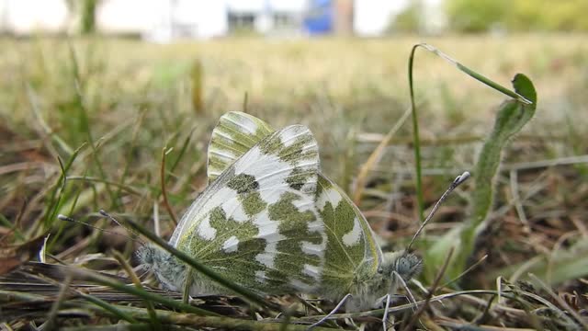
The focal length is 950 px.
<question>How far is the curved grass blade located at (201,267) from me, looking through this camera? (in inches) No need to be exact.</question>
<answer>3</answer>
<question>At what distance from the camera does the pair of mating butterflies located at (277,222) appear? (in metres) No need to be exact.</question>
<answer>0.11</answer>
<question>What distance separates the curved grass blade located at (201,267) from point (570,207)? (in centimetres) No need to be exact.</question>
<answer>9</answer>
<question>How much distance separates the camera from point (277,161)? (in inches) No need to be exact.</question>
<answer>4</answer>
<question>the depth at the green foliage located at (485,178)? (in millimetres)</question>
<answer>126</answer>
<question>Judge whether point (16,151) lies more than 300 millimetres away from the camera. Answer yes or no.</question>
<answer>no</answer>
